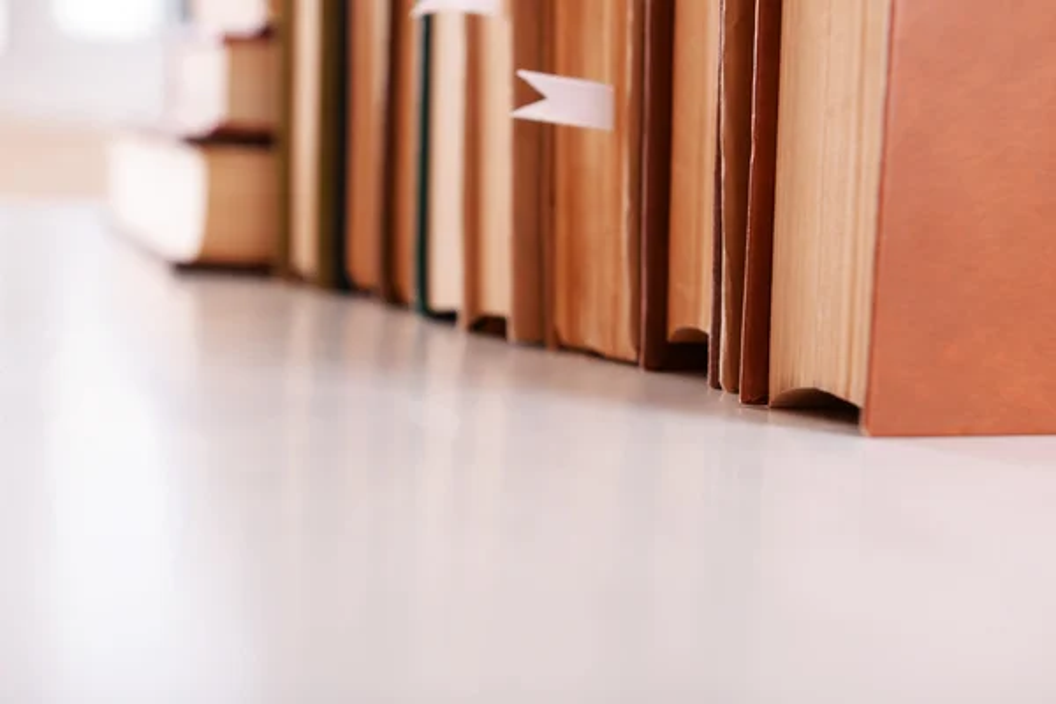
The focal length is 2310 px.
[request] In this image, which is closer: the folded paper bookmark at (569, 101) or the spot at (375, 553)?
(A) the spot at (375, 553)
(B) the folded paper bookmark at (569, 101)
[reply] A
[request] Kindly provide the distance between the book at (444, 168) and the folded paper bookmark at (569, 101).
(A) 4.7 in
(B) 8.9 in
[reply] A
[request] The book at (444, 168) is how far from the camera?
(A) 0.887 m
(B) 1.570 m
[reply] A
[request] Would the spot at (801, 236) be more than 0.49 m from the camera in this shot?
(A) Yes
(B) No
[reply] A
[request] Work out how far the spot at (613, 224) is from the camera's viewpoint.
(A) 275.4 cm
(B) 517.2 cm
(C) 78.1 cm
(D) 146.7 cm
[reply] C
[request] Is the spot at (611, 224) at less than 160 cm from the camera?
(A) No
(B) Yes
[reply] B
